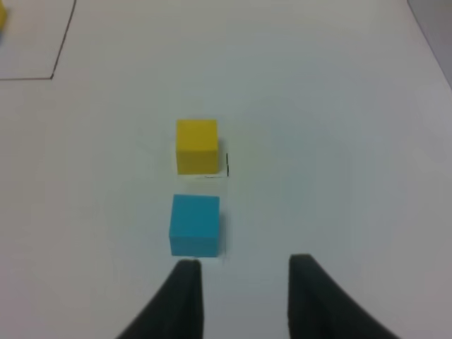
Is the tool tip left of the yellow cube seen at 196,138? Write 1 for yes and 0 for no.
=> 0
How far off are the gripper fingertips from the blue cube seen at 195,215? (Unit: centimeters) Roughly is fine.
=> about 25 centimetres
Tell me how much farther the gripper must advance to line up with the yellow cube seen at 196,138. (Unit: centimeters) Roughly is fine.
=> about 30 centimetres
